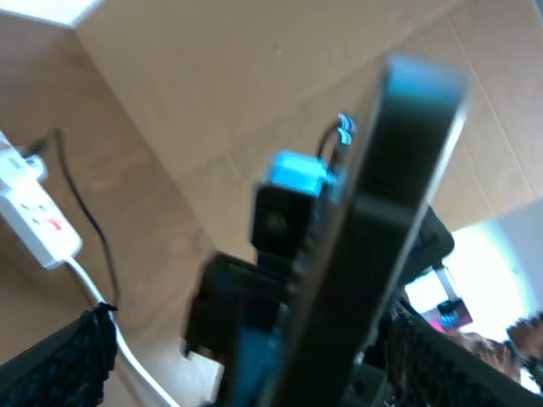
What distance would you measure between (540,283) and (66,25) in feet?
13.265

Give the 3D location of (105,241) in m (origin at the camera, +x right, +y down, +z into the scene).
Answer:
(-0.261, 0.059, 0.563)

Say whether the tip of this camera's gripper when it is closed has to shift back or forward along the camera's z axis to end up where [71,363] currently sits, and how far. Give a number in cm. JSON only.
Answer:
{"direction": "back", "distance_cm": 1.8}

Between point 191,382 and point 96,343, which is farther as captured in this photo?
point 191,382

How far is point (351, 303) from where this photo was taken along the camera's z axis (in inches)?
3.07

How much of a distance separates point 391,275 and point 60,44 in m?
0.837

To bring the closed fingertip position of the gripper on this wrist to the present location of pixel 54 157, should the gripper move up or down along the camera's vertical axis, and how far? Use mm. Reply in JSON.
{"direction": "up", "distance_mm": 105}

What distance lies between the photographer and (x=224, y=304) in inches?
6.76

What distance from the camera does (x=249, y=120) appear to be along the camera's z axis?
30.79 inches

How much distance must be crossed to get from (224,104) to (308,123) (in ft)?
0.596

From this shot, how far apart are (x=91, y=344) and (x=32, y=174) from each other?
428 millimetres

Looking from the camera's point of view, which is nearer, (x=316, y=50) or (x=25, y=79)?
(x=25, y=79)

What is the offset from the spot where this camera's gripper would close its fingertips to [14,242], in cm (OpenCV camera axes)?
(-30.6, 1.3, 33.0)

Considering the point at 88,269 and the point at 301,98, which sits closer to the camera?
the point at 88,269

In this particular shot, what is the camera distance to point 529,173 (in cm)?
73.6

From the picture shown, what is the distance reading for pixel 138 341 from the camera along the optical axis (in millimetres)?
529

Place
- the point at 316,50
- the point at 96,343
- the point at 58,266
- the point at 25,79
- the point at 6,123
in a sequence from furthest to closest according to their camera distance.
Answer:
the point at 316,50
the point at 25,79
the point at 6,123
the point at 58,266
the point at 96,343

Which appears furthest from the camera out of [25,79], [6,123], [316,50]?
[316,50]

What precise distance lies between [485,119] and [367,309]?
772 mm

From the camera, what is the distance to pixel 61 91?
2.098 ft

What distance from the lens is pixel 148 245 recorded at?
65.6 cm

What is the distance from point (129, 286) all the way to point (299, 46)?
1.770 feet

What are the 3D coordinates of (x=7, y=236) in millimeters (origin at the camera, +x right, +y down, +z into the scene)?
(-317, 40, 421)

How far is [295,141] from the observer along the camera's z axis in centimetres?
78.1

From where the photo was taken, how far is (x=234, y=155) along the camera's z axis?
81.2 centimetres

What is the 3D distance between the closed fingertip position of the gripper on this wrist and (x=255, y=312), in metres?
0.067

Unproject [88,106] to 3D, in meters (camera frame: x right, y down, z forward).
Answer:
(-0.354, -0.187, 0.691)
